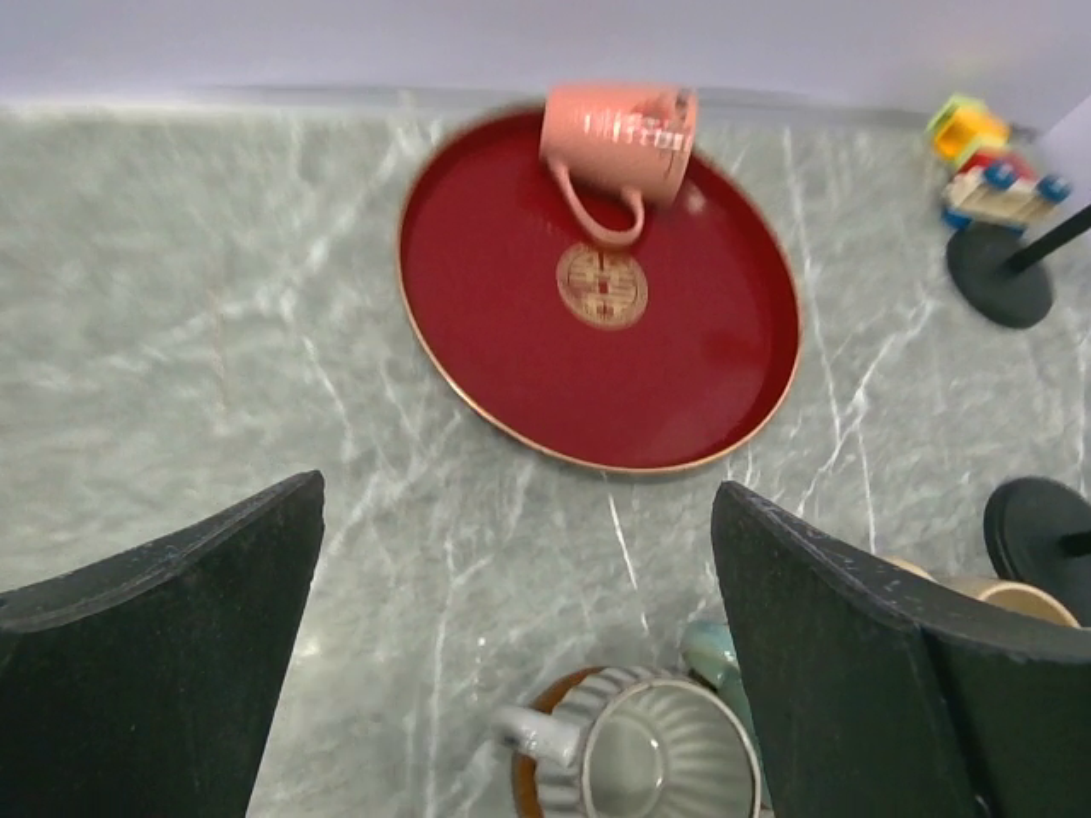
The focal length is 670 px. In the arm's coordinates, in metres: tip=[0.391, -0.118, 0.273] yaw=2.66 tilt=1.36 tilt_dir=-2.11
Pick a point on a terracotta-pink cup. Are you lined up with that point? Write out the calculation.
Terracotta-pink cup: at (616, 137)
Going straight down, the gripper lands at: (408, 641)
Offset right in the picture ≈ 0.099 m
Offset up in the picture ≈ 0.328 m
Picture right, in the arm's axes = (cos(yaw), sin(yaw)) = (cos(2.66), sin(2.66)) = (-0.886, 0.463)
Picture up, in the arm's axes = (-sin(yaw), cos(yaw)) = (-0.463, -0.886)
Move = offset right * picture right + offset up * picture up = 0.099 * (-0.886, 0.463) + 0.328 * (-0.463, -0.886) = (-0.240, -0.245) m
Target = tip + move = (0.391, -0.118) + (-0.240, -0.245) = (0.151, -0.363) m
Distance to move = sqrt((-0.240)^2 + (-0.245)^2) = 0.343 m
Lined up (within 0.02 m)? 0.343 >= 0.02, so no
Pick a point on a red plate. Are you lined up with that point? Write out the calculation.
Red plate: at (641, 358)
Going straight down, the gripper lands at: (408, 641)
Offset right in the picture ≈ 0.141 m
Offset up in the picture ≈ 0.198 m
Picture right, in the arm's axes = (cos(yaw), sin(yaw)) = (cos(2.66), sin(2.66)) = (-0.886, 0.463)
Picture up, in the arm's axes = (-sin(yaw), cos(yaw)) = (-0.463, -0.886)
Move = offset right * picture right + offset up * picture up = 0.141 * (-0.886, 0.463) + 0.198 * (-0.463, -0.886) = (-0.217, -0.110) m
Target = tip + move = (0.391, -0.118) + (-0.217, -0.110) = (0.174, -0.228) m
Distance to move = sqrt((-0.217)^2 + (-0.110)^2) = 0.243 m
Lined up (within 0.02 m)? 0.243 >= 0.02, so no
